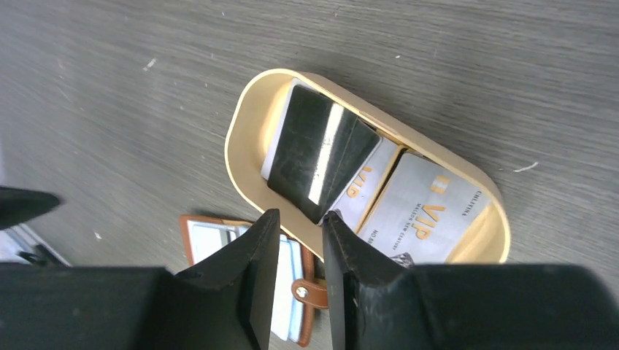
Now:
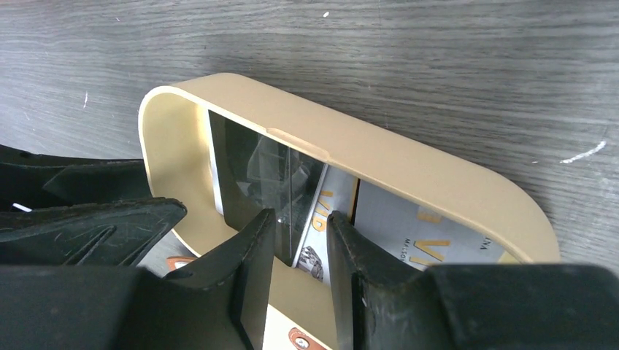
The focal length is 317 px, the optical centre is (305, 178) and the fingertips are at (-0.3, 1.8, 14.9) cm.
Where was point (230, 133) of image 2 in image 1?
[304, 115]
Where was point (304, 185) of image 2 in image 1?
[353, 160]
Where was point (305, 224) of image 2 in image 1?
[342, 191]
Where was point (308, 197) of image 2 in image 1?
[353, 169]
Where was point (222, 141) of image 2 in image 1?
[292, 118]
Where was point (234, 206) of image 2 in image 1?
[279, 174]
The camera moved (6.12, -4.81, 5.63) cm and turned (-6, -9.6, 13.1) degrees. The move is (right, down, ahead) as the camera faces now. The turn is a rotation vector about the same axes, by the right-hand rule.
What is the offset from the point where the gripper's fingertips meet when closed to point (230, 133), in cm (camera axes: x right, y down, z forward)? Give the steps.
Match in image 1: (304, 115)
Lens distortion: small
Without the rotation = (304, 115) rotated by (6, 9.6, -13.1) degrees = (339, 75)
Disparity in x = 339 - 230 = 109 px
Pixels from centre = 339 - 305 = 34 px
Depth = (focal length * move right - pixels from centre * move ahead) / disparity = (317 * 6.12 - 34 * 5.63) / 109 = (1940.04 - 191.42) / 109 = 1748.62 / 109 = 16.0 cm
Right of the camera = (x - centre x) * depth / focal length = (230 - 305) * 16.0 / 317 = -3.8 cm
Down from the camera = (y - centre y) * depth / focal length = (133 - 178) * 16.0 / 317 = -2.3 cm
Offset = (right, down, depth) - fingertips = (-3.8, -2.3, 16.0) - (-0.3, 1.8, 14.9) = (-3.5, -4.1, 1.1) cm
Would closing now pinch that exact spot? no
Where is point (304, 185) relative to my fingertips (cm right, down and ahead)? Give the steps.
Match in image 1: (353, 160)
Lens distortion: small
Without the rotation = (353, 160) rotated by (6, 9.6, -13.1) degrees = (400, 108)
Disparity in x = 400 - 304 = 96 px
Pixels from centre = 400 - 305 = 95 px
Depth = (focal length * move right - pixels from centre * move ahead) / disparity = (317 * 6.12 - 95 * 5.63) / 96 = (1940.04 - 534.85) / 96 = 1405.19 / 96 = 14.6 cm
Right of the camera = (x - centre x) * depth / focal length = (304 - 305) * 14.6 / 317 = 0.0 cm
Down from the camera = (y - centre y) * depth / focal length = (185 - 178) * 14.6 / 317 = 0.3 cm
Offset = (right, down, depth) - fingertips = (0.0, 0.3, 14.6) - (-0.3, 1.8, 14.9) = (0.3, -1.5, -0.3) cm
Would closing now pinch that exact spot? maybe
